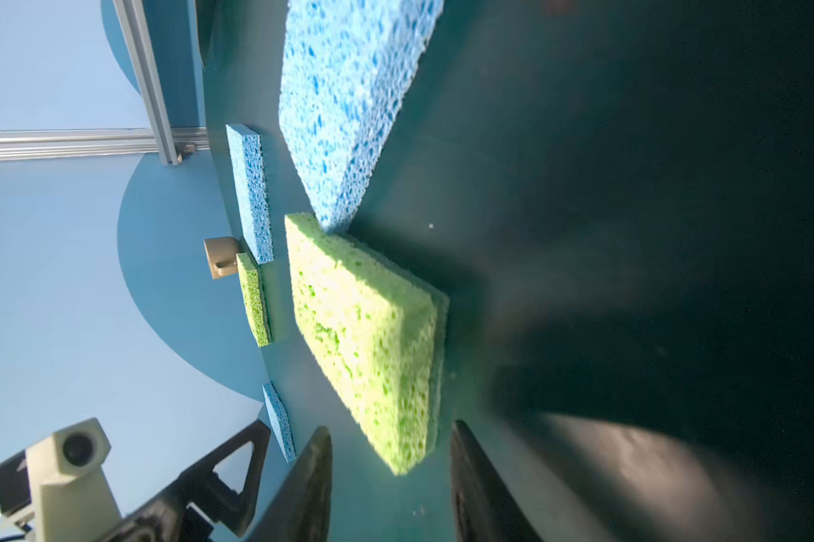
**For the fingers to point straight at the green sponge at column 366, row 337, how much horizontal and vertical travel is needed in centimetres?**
Left by 0.5 cm, up by 1.2 cm.

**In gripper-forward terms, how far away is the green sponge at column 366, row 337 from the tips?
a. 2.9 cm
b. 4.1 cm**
a

